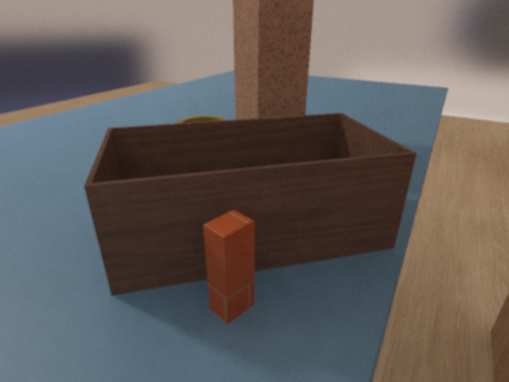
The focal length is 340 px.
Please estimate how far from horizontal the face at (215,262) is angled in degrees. 90
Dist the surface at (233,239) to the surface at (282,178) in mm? 71
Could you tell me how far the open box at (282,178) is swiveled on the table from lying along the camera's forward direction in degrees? 76
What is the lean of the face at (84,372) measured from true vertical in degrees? 90
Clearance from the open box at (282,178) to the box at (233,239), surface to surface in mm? 20
